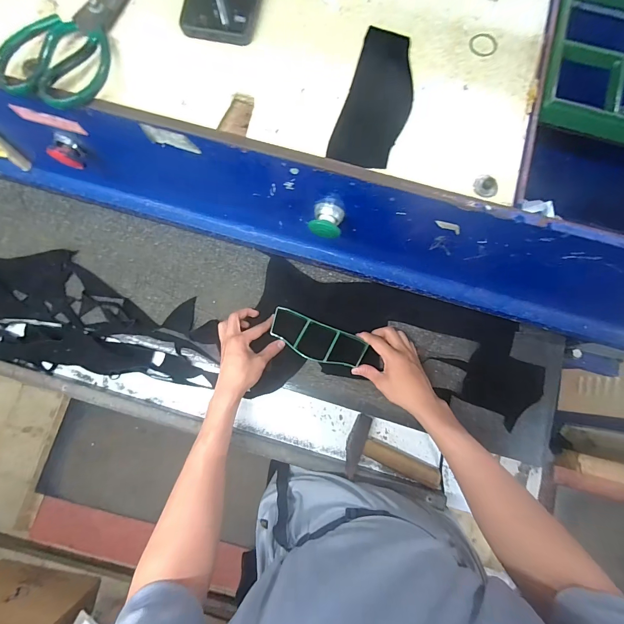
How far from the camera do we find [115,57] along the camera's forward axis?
337 mm

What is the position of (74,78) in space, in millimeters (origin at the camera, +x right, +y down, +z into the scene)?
(-240, -235, 325)

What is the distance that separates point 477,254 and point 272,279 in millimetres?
346

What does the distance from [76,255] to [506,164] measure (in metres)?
0.691

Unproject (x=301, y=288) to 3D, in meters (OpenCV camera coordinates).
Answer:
(-0.020, -0.043, 0.597)

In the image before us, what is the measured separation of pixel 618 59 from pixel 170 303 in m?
0.665

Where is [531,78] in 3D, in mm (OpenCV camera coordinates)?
(228, -242, 334)

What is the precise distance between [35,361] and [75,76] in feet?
1.589

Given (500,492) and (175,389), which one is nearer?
(500,492)

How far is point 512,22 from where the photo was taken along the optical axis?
0.348 metres

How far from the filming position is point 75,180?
1.648 feet

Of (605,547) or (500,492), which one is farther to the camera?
(605,547)

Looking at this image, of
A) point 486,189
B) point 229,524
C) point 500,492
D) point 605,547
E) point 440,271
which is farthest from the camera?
point 605,547

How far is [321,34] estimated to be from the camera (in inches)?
13.42

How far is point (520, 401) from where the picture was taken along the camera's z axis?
1.878ft

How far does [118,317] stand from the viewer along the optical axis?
57.9cm

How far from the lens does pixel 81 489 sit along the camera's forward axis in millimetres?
1324

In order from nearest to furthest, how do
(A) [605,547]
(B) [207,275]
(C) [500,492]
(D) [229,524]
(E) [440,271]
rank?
1. (C) [500,492]
2. (E) [440,271]
3. (B) [207,275]
4. (D) [229,524]
5. (A) [605,547]

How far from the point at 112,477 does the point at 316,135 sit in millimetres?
1592

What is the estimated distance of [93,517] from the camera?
137.3 cm

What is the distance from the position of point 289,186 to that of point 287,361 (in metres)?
0.314

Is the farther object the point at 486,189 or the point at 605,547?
the point at 605,547

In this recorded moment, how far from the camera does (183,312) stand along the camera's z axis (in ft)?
1.917
